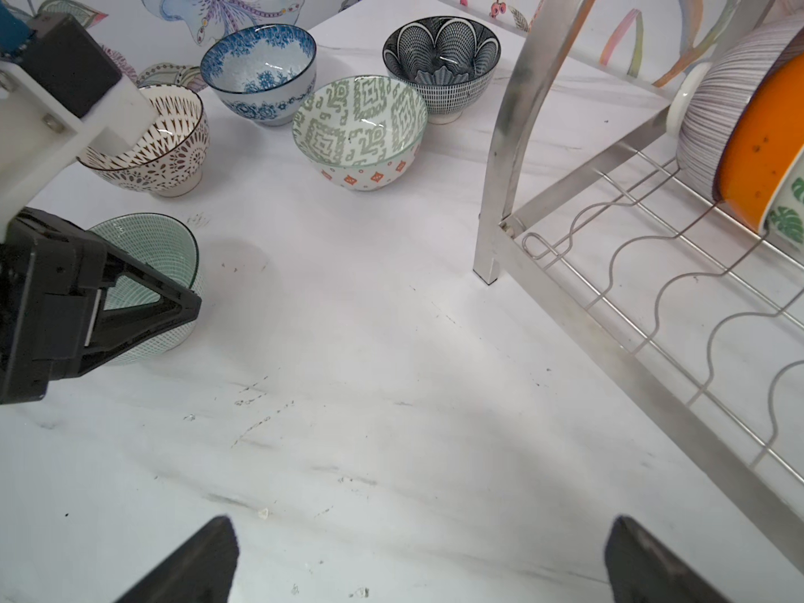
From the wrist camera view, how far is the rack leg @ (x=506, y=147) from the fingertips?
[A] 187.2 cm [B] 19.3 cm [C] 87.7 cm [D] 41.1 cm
B
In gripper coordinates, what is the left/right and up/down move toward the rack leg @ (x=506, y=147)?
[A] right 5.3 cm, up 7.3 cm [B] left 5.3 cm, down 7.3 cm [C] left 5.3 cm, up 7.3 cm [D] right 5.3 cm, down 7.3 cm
A
